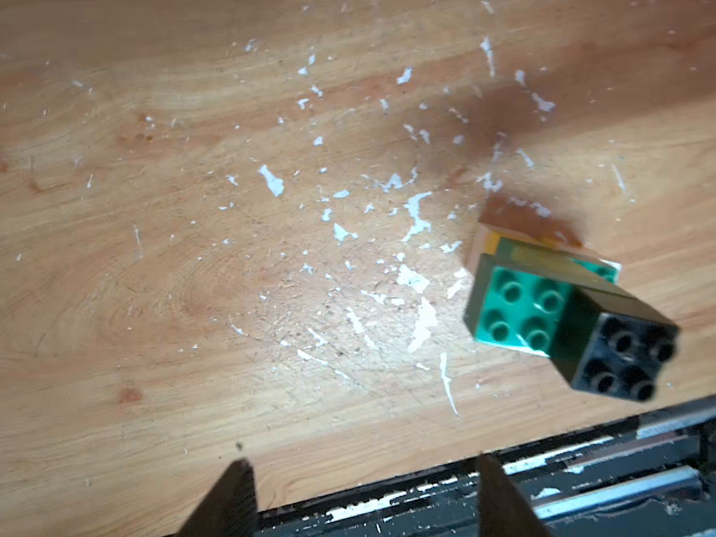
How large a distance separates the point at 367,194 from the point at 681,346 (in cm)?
26.4

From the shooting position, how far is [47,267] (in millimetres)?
264

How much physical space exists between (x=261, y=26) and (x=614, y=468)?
407mm

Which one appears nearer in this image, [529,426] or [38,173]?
[38,173]

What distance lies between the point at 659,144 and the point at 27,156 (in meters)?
0.396

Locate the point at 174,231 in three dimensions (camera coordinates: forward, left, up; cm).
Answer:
(26.3, 11.6, 2.3)

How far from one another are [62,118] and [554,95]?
0.298 meters

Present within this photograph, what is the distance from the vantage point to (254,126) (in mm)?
248

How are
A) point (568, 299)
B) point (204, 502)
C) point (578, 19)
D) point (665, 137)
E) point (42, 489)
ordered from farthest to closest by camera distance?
point (42, 489)
point (665, 137)
point (578, 19)
point (568, 299)
point (204, 502)

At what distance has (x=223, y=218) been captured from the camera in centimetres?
26.3

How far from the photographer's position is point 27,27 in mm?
224

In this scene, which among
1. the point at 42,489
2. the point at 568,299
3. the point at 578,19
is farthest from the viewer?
the point at 42,489

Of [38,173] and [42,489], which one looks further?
[42,489]

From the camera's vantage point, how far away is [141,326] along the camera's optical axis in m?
0.280

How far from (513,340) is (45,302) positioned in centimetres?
28.4

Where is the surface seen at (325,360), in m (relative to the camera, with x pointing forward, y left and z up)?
(0.297, 0.023, -0.060)

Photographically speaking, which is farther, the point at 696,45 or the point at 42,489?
the point at 42,489

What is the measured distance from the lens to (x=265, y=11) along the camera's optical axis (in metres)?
0.230

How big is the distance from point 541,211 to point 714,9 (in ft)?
0.500

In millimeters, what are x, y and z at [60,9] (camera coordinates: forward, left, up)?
(223, 165, 134)

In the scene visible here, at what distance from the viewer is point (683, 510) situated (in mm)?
361

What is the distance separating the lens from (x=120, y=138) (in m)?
0.245

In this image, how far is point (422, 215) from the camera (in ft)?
0.893
